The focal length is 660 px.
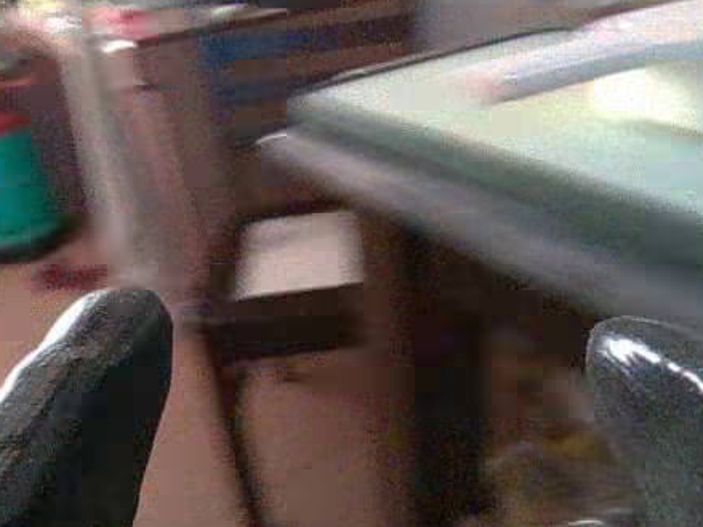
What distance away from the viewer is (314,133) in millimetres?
492

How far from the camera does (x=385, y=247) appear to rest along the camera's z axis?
0.48 meters

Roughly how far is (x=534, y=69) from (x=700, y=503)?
0.24 m

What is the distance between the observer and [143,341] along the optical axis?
86 millimetres

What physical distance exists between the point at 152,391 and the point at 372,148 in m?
0.37

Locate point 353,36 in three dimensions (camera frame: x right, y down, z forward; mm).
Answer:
(2, -356, 1041)

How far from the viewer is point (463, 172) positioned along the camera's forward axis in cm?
37.3

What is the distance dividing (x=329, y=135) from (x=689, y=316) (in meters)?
0.29

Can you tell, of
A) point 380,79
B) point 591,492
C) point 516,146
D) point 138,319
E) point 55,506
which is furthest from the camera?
point 591,492

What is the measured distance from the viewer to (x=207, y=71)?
104.1 cm

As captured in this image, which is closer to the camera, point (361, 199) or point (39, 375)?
point (39, 375)

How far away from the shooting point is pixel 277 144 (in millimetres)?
506

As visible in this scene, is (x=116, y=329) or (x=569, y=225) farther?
(x=569, y=225)

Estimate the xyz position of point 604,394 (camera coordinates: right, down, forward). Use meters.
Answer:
(0.039, 0.020, 0.100)

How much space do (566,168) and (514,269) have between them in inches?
2.18

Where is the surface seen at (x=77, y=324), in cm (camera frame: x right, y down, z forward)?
(-3.5, 0.8, 8.3)

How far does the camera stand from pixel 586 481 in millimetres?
823

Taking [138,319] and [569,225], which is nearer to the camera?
[138,319]

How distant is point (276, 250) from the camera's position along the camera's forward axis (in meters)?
0.94

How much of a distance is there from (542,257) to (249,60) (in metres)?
0.83

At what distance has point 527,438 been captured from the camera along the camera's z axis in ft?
2.95

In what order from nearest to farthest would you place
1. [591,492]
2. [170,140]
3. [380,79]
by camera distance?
[380,79]
[591,492]
[170,140]

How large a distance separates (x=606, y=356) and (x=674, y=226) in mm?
203
